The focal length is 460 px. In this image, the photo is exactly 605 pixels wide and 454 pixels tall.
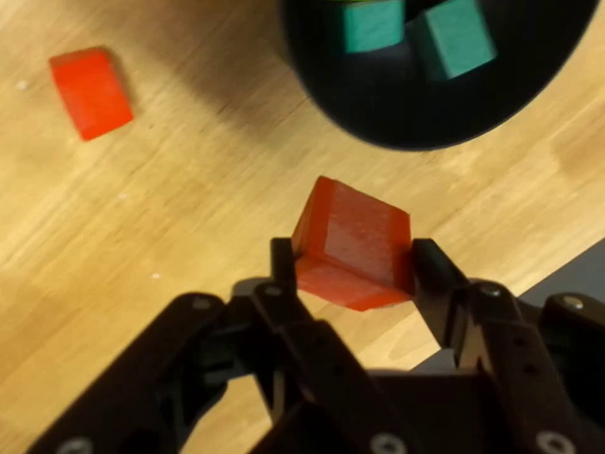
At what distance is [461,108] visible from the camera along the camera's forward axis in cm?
28.5

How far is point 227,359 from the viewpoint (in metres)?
0.116

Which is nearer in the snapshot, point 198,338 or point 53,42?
point 198,338

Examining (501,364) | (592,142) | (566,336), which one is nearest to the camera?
(501,364)

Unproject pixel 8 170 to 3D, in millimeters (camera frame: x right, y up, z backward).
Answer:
(-185, 36, -282)

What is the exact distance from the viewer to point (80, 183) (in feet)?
0.977

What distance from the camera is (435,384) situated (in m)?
0.094

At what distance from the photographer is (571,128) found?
14.71 inches

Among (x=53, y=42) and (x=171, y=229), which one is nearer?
(x=53, y=42)

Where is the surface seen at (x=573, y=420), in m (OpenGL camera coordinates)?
(0.043, -0.031, -0.075)

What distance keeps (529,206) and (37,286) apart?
1.318ft

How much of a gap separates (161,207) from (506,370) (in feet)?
0.897

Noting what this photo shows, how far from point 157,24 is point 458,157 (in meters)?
0.234

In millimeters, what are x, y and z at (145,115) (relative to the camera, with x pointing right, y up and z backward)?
(-99, 70, -285)

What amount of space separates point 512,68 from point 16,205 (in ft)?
1.055

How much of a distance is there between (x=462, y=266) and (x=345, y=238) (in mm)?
301

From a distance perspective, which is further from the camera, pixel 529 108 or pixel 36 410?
pixel 36 410

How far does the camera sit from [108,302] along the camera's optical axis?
1.163 feet

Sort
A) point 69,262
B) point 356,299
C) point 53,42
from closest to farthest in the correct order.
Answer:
point 356,299 → point 53,42 → point 69,262

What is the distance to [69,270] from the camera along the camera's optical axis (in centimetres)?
33.1

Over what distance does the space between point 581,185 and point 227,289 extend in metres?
0.314

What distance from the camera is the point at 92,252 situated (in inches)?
12.88

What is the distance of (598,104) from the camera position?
368 mm
